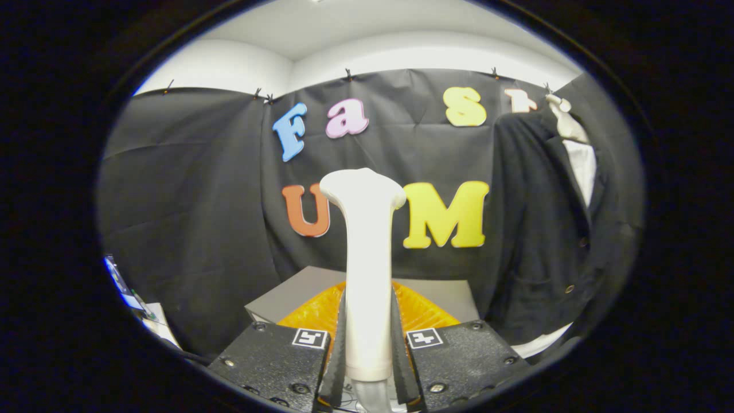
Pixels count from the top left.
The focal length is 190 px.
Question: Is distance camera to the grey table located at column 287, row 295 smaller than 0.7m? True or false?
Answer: True.

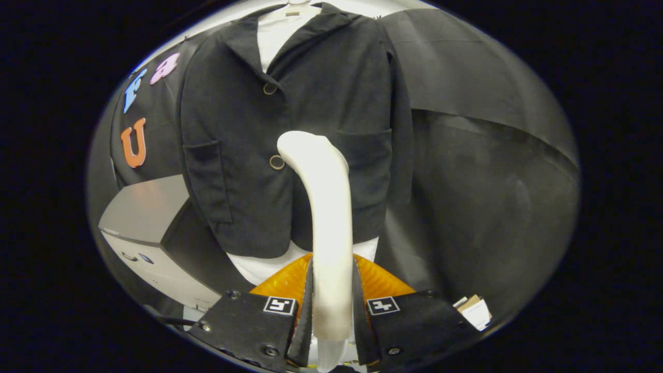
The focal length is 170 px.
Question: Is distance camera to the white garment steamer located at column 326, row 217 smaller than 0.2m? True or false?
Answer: True.

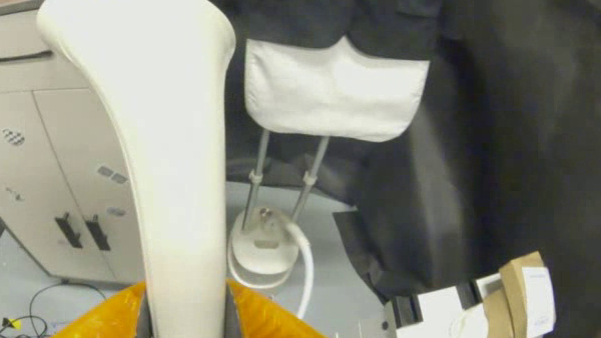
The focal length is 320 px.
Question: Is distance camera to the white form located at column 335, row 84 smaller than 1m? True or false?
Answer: True.

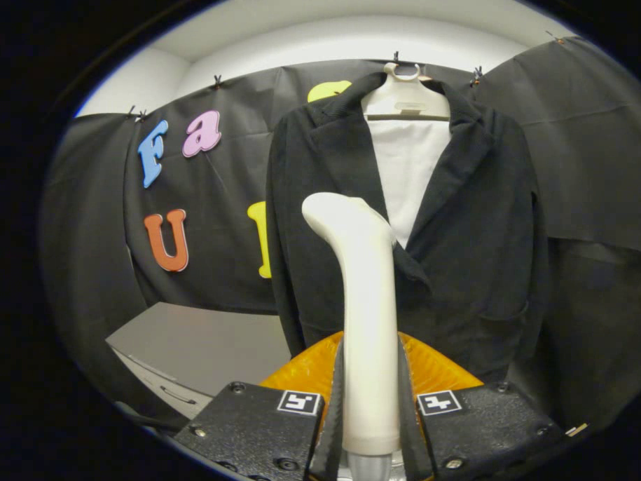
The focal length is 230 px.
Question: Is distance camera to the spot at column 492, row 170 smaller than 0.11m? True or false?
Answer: False.

